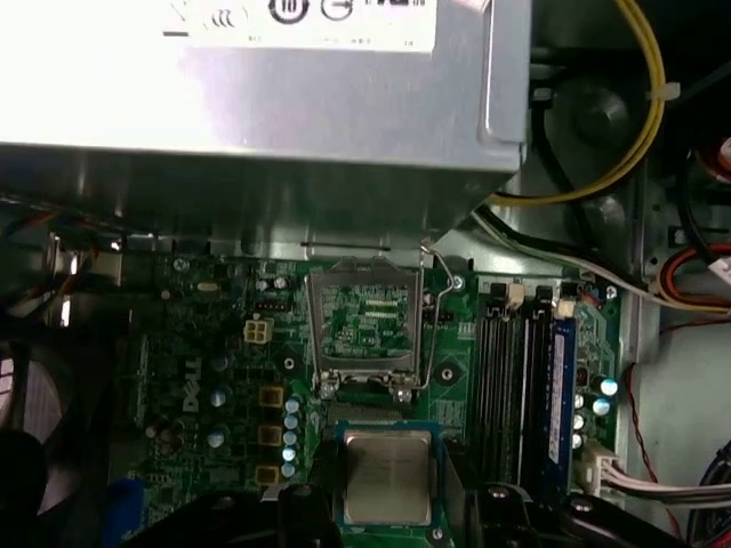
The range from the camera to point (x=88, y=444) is 16.2cm.
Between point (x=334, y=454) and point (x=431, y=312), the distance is 9.2cm.
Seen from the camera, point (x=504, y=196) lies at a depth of 18.6cm.
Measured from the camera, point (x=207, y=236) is 22.0cm away.
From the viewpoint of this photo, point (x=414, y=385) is 21.1cm away.
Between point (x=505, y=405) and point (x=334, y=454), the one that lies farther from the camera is point (x=505, y=405).
